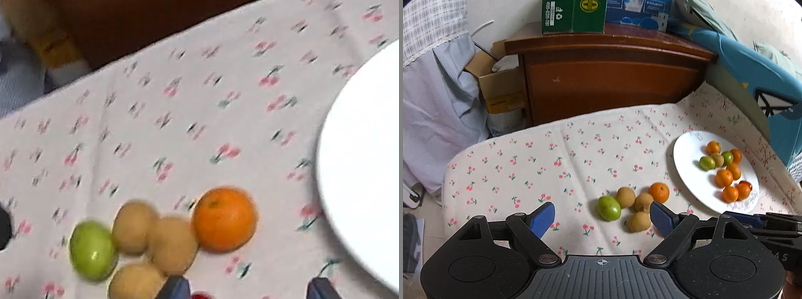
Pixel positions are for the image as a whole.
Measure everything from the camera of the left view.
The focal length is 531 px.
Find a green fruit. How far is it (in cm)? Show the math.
Pixel: (91, 249)
Opposite edges: (93, 220), (93, 282)
Span in the image = 282 − 220 = 62 px
Physical span ≈ 3.4 cm
Depth = focal length × physical span / span in the image = 531 × 3.4 / 62 = 29.1 cm
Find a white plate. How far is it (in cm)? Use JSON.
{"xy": [365, 185], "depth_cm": 24.6}
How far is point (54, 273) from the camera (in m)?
0.299
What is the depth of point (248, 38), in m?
0.389
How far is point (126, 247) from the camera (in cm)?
27.4
